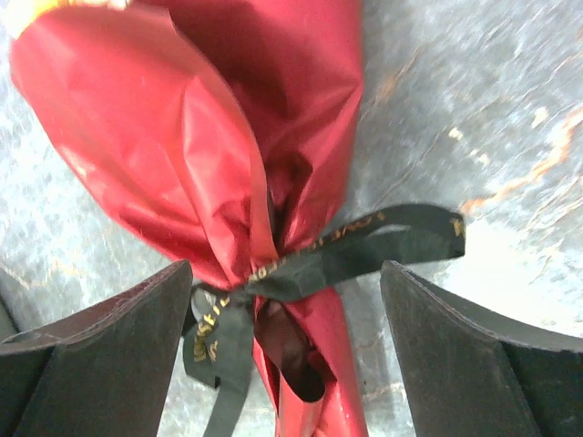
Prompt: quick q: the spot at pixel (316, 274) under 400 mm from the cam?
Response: yes

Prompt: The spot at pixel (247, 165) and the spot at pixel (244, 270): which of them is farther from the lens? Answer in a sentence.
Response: Seen from the camera, of the spot at pixel (247, 165) and the spot at pixel (244, 270) the further one is the spot at pixel (244, 270).

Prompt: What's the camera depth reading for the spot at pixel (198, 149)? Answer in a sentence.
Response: The distance between the lens and the spot at pixel (198, 149) is 200 mm.

